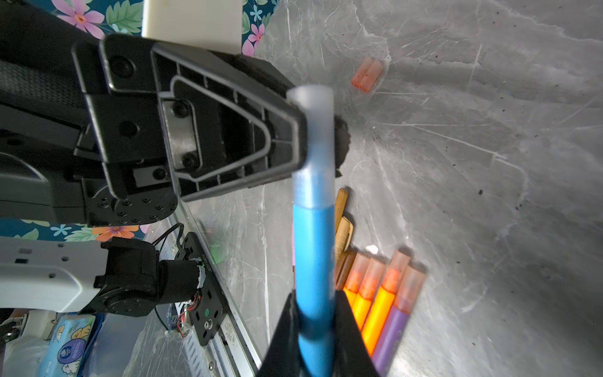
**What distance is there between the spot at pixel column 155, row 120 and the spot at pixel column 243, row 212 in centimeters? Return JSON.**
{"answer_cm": 28.9}

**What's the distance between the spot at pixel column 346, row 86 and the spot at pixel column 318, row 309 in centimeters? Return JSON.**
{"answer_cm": 29.8}

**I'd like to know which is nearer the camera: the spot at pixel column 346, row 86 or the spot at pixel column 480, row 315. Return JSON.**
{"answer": "spot at pixel column 480, row 315"}

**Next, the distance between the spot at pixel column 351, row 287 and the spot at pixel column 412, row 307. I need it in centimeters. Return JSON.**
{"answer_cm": 5.6}

